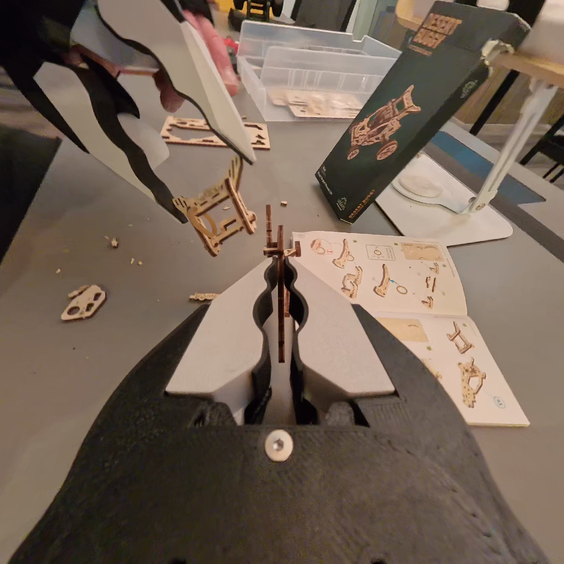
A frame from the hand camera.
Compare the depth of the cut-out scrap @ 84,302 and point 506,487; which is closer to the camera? point 506,487
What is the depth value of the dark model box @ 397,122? around 22.6 cm
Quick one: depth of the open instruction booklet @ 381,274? around 22.9 cm
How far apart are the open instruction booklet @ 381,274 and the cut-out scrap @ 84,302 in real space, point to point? around 25.5 cm
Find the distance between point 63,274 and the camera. around 20.1 cm
